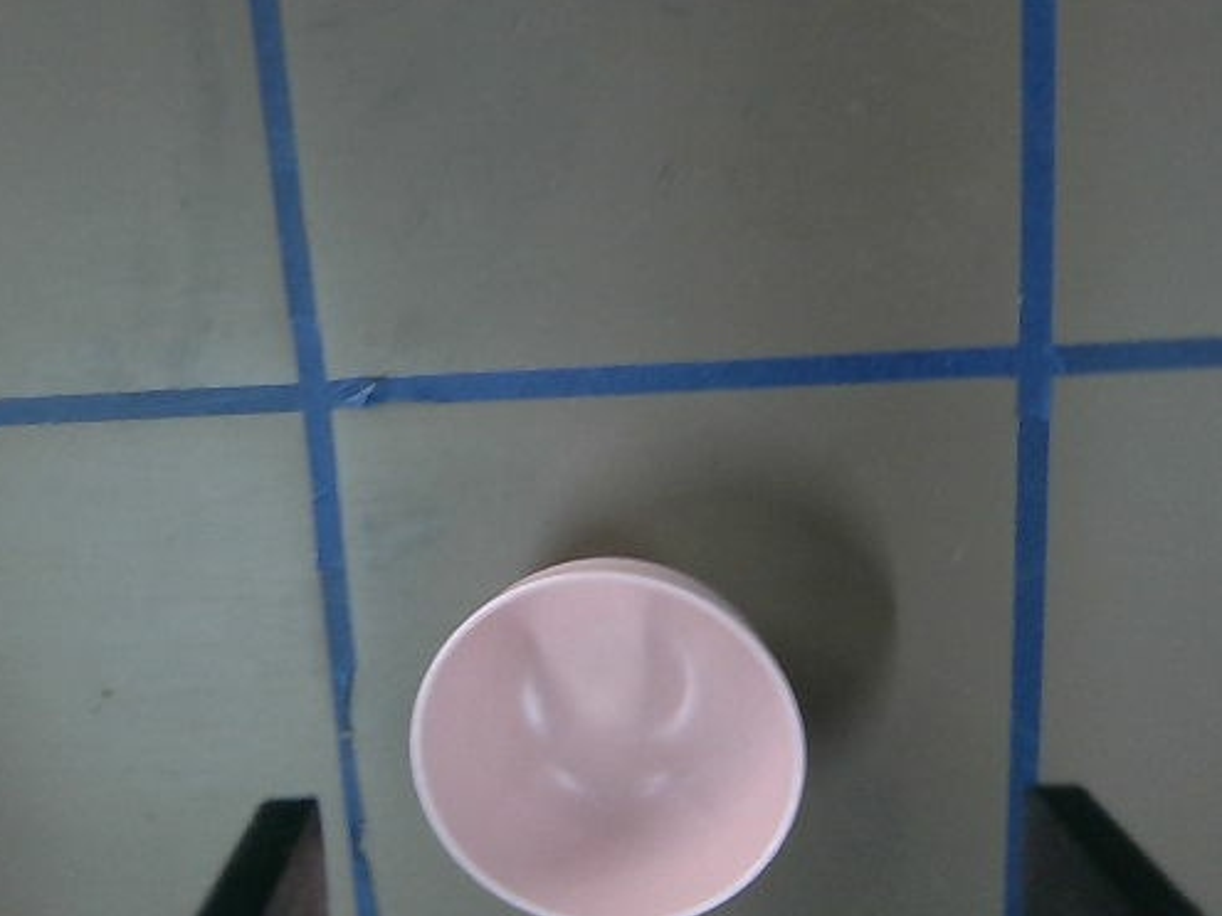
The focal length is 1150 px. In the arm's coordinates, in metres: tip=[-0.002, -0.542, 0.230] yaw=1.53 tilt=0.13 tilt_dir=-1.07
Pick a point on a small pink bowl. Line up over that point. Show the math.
Small pink bowl: at (611, 741)
Where the gripper would land: (697, 463)
Error right in the picture: about -0.031 m
Error up in the picture: about -0.098 m
Picture right, in the arm's axes = (cos(yaw), sin(yaw)) = (cos(1.53), sin(1.53)) = (0.041, 0.999)
Picture up, in the arm's axes = (-sin(yaw), cos(yaw)) = (-0.999, 0.041)
Move = error right * picture right + error up * picture up = -0.031 * (0.041, 0.999) + (-0.098) * (-0.999, 0.041) = (0.097, -0.035) m
New position = tip + move = (-0.002, -0.542) + (0.097, -0.035) = (0.095, -0.577) m
Length of the move = sqrt(0.097^2 + (-0.035)^2) = 0.103 m
Lined up already (within 0.02 m)? 0.103 >= 0.02, so no
